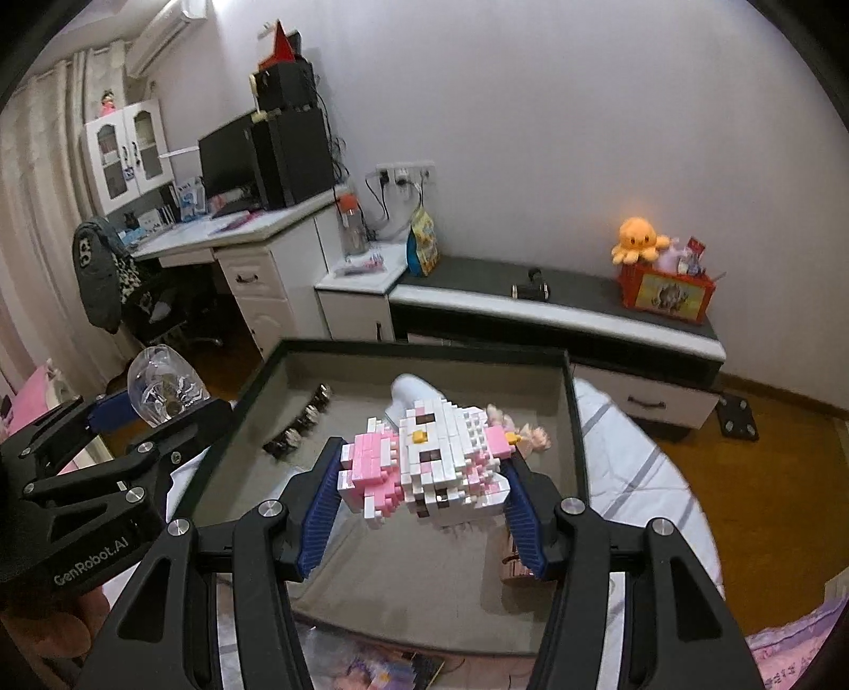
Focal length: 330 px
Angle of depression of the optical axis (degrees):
39°
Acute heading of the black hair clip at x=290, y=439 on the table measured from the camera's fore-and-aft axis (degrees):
35°
